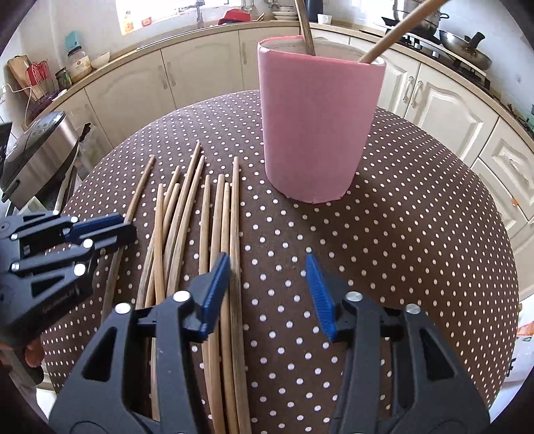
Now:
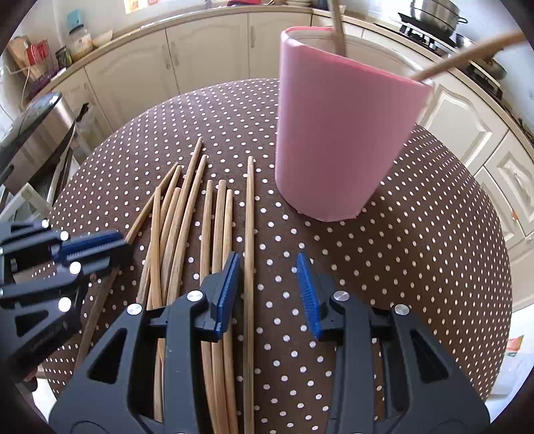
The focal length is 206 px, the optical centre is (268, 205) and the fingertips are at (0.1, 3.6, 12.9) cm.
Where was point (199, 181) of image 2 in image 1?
[198, 177]
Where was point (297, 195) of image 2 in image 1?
[285, 183]
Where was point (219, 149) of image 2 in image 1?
[216, 151]
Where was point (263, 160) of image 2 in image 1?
[255, 157]
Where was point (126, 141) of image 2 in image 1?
[132, 149]
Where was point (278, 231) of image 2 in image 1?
[269, 213]
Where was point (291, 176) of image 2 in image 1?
[277, 166]
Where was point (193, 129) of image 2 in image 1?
[192, 136]
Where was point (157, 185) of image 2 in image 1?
[160, 183]
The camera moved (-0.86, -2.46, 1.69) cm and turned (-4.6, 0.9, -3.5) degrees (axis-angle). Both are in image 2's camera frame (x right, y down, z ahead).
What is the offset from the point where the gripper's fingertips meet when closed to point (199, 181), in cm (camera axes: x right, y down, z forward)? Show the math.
Match in image 1: (198, 177)
Lens distortion: small
With the camera's turn undone = (198, 177) rotated by (4.6, -0.9, 3.5) degrees = (196, 155)
Parallax in y = 155 - 181 = -26 px
Pixels from centre = 155 - 205 = -50 px
Depth = (focal length × move down - pixels from centre × move ahead) / parallax = (206 × (-2.46) - (-50) × 1.69) / (-26) = (-506.76 - (-84.5)) / (-26) = -422.26 / (-26) = 16.2 cm
Right of the camera ≈ -5.7 cm
Down from the camera ≈ -2.0 cm
Offset = (right, down, depth) - fingertips = (-5.7, -2.0, 16.2) - (0.1, 3.6, 12.9) = (-5.8, -5.6, 3.3) cm
Would the fingertips close on that exact spot? no
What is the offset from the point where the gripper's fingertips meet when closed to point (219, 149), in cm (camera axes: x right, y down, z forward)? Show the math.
Match in image 1: (216, 151)
Lens distortion: small
With the camera's turn undone = (216, 151) rotated by (4.6, -0.9, 3.5) degrees = (215, 129)
Parallax in y = 129 - 149 = -20 px
Pixels from centre = 129 - 205 = -76 px
Depth = (focal length × move down - pixels from centre × move ahead) / parallax = (206 × (-2.46) - (-76) × 1.69) / (-20) = (-506.76 - (-128.44)) / (-20) = -378.32 / (-20) = 18.9 cm
Right of the camera ≈ -4.7 cm
Down from the camera ≈ -5.4 cm
Offset = (right, down, depth) - fingertips = (-4.7, -5.4, 18.9) - (0.1, 3.6, 12.9) = (-4.8, -9.0, 6.0) cm
Would the fingertips close on that exact spot? no
